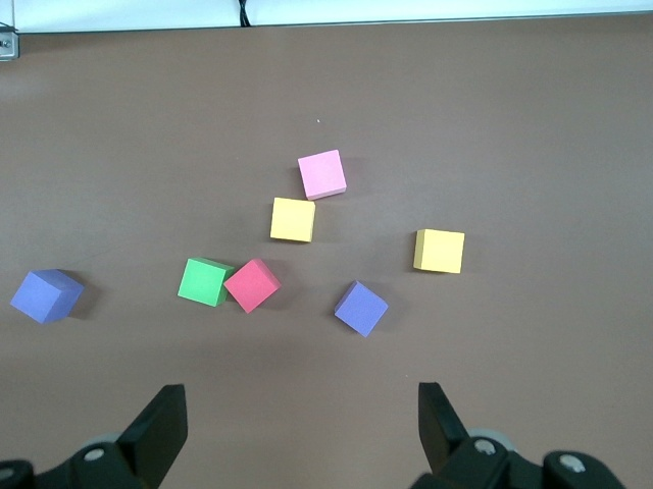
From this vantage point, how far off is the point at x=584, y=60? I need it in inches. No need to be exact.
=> Roughly 26 in from the viewpoint.
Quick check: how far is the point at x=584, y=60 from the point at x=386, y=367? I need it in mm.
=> I get 608 mm.
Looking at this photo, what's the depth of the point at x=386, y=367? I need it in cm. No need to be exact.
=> Somewhere near 66 cm.
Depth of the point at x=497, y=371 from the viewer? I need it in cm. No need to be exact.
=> About 66 cm from the camera.
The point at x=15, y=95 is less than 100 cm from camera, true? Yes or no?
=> yes
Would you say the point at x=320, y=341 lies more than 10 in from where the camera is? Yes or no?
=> yes
